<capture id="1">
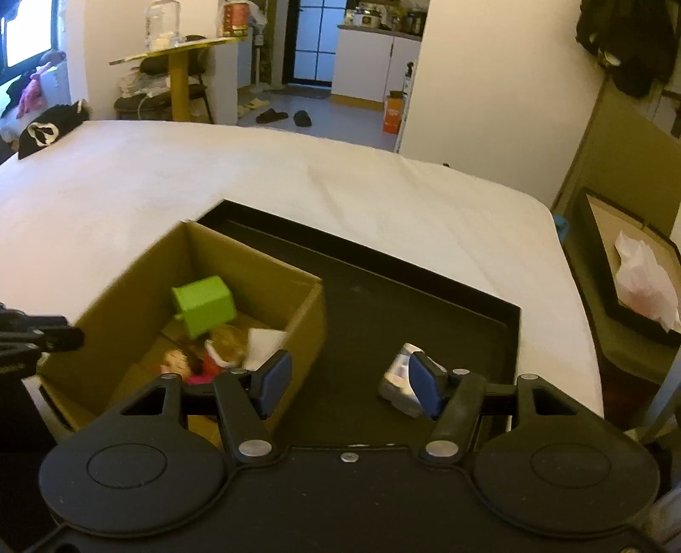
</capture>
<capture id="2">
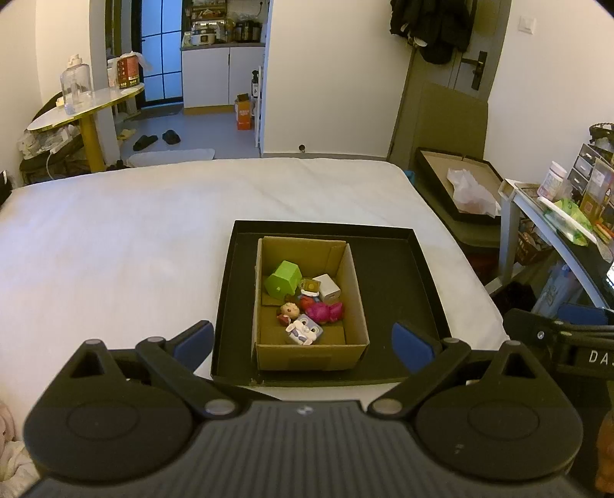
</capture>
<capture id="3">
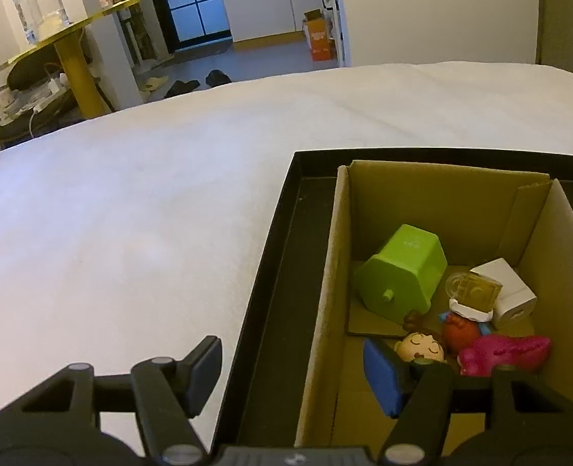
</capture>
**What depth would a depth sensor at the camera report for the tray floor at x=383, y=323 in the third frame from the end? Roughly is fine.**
0.34 metres or so.

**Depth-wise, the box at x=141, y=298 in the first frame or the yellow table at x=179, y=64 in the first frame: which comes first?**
That's the box.

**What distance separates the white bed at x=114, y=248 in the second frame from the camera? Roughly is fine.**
Maybe 0.56 metres.

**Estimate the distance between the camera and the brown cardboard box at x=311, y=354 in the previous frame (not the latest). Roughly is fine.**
Close to 0.37 metres.

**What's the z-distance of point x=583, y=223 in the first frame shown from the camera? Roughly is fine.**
Its depth is about 0.56 metres.

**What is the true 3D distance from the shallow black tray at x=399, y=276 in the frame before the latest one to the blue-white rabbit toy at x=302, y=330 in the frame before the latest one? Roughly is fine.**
approx 0.27 metres

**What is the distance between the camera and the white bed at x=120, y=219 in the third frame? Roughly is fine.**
Close to 0.45 metres.

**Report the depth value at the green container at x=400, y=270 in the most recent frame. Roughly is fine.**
About 0.23 metres.

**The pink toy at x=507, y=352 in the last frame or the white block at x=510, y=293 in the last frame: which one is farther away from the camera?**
the white block

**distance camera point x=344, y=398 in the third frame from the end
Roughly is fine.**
About 0.28 metres from the camera.

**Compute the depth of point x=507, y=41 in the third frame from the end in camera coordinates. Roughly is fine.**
Around 1.03 metres.

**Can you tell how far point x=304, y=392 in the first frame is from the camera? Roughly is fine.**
0.28 metres from the camera.

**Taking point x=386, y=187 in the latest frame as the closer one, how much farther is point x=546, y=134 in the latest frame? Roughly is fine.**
by 0.17 metres

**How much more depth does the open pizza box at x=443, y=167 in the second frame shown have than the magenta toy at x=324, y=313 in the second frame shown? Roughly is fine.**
0.48 metres farther.

